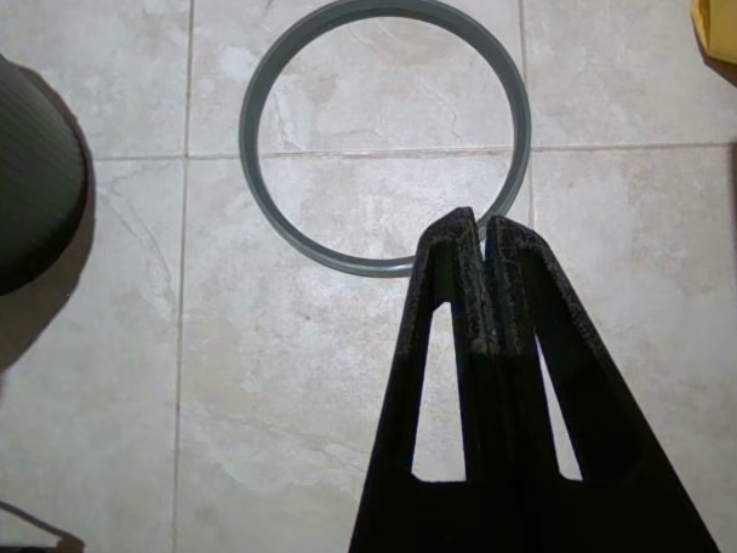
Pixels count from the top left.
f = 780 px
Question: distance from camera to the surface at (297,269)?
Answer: ~26.9 in

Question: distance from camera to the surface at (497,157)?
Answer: ~26.9 in

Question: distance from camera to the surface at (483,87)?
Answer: ~27.3 in

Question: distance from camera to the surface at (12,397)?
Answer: ~27.1 in

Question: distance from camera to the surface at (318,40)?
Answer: ~28.0 in

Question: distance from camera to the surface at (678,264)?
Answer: ~25.8 in

